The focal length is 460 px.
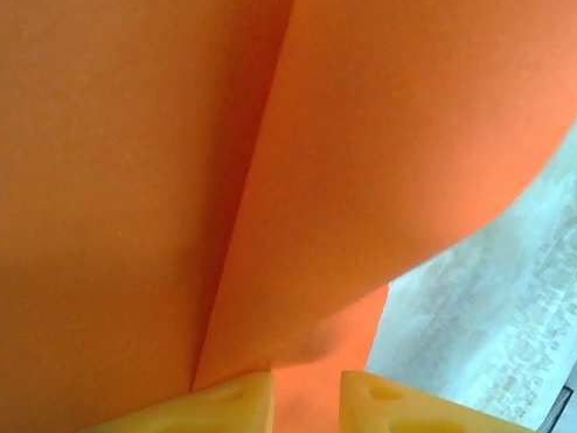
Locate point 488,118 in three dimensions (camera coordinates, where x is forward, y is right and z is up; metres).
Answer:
(0.068, 0.030, 0.015)

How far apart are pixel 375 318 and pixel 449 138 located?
0.05 m

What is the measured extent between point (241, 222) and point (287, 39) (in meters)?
0.03

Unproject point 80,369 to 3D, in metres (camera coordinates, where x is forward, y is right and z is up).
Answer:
(0.061, -0.028, -0.020)

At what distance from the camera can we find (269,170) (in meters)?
0.07

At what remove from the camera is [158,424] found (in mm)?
69

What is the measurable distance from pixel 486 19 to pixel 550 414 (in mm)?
660

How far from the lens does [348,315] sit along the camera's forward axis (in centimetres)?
9.3

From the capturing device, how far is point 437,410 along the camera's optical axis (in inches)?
2.79

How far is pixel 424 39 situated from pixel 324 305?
0.145 ft

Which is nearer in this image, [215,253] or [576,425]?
[215,253]

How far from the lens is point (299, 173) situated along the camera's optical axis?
0.07m

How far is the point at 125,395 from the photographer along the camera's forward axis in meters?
0.07

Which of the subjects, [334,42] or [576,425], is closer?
[334,42]

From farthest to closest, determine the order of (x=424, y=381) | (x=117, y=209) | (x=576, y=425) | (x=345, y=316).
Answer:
1. (x=576, y=425)
2. (x=424, y=381)
3. (x=345, y=316)
4. (x=117, y=209)

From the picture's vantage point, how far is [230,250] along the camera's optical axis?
2.85 inches

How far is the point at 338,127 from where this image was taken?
0.220 feet

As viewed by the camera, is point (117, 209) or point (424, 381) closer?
point (117, 209)

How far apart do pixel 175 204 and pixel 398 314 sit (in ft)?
0.27

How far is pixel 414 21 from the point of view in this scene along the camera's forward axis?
61 millimetres

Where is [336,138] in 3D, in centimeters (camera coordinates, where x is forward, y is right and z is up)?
(6.8, 0.7, 1.1)

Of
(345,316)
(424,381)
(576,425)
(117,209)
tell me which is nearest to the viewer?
(117,209)

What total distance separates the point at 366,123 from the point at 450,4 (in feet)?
0.06
